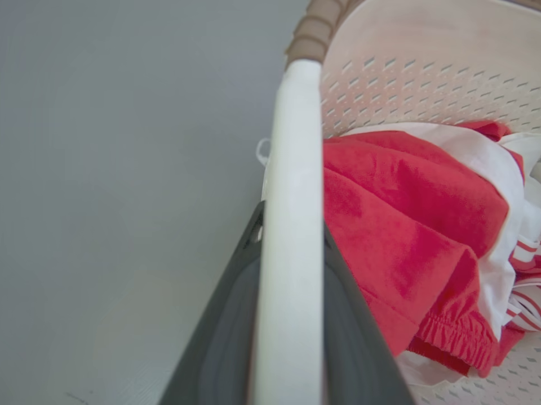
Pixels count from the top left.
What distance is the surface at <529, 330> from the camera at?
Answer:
8.4 inches
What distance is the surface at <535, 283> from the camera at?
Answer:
8.3 inches
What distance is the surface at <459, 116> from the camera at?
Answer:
8.3 inches
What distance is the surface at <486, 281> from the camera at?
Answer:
6.6 inches
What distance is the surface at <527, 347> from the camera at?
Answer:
8.4 inches
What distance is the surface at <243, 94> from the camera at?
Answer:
10.4 inches
